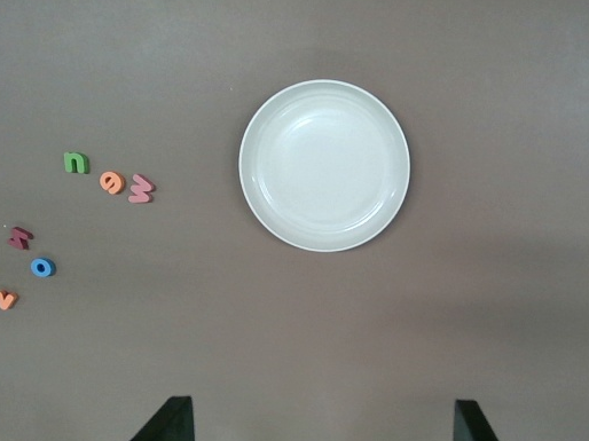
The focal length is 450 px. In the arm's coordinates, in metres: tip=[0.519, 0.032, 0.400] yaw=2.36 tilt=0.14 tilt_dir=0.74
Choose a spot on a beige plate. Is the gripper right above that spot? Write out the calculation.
Beige plate: at (324, 165)
Spot straight below the gripper: (347, 215)
Error right in the picture ≈ -0.025 m
Error up in the picture ≈ 0.061 m
Picture right, in the arm's axes = (cos(yaw), sin(yaw)) = (cos(2.36), sin(2.36)) = (-0.710, 0.704)
Picture up, in the arm's axes = (-sin(yaw), cos(yaw)) = (-0.704, -0.710)
Move = error right × picture right + error up × picture up = -0.025 × (-0.710, 0.704) + 0.061 × (-0.704, -0.710) = (-0.025, -0.061) m
Target = tip + move = (0.519, 0.032) + (-0.025, -0.061) = (0.494, -0.029) m
Length of the move = √((-0.025)² + (-0.061)²) = 0.066 m
Lined up (within 0.02 m)? 0.066 ≥ 0.02, so no
